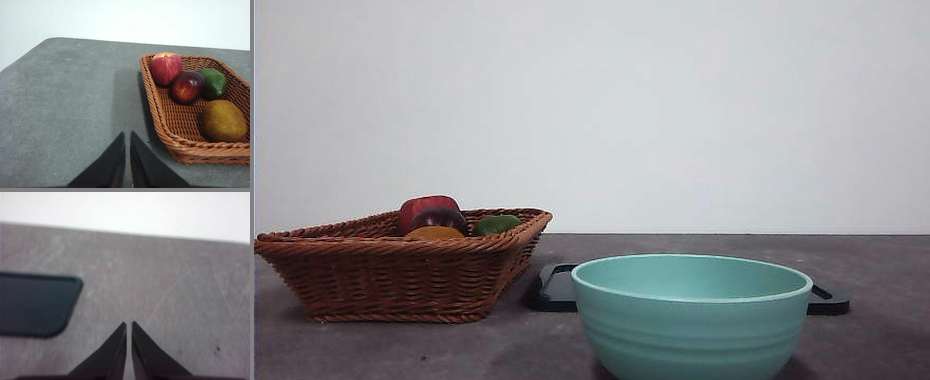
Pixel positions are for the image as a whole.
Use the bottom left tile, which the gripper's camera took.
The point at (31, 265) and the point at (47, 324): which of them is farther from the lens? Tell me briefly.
the point at (31, 265)

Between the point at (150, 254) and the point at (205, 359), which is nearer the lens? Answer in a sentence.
The point at (205, 359) is closer.

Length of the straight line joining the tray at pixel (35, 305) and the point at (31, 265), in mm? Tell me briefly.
approx 163 mm

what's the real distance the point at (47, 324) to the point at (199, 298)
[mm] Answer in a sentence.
I get 295 mm.

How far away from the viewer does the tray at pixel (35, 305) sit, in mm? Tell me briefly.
Roughly 309 mm from the viewpoint.

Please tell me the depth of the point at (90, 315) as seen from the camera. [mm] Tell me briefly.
306 mm.

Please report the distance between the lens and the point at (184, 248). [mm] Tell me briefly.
613 mm, roughly.

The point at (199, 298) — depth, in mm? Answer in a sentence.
The camera is 375 mm from the point at (199, 298).

